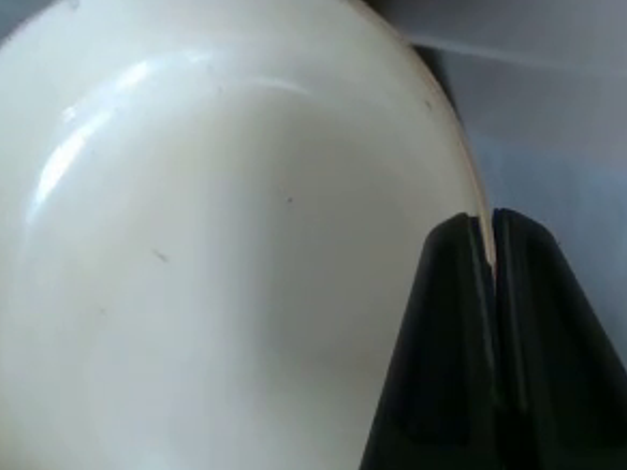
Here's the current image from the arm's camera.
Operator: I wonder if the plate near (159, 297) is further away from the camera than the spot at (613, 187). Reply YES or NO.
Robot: NO
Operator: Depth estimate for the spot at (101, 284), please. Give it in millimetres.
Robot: The depth is 195 mm.
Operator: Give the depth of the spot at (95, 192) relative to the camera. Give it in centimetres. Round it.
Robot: The spot at (95, 192) sits about 20 cm away.
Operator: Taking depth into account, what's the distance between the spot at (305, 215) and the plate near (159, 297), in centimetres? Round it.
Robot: Around 5 cm.
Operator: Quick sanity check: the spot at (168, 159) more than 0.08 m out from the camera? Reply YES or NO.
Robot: YES
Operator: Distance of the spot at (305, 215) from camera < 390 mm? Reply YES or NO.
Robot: YES
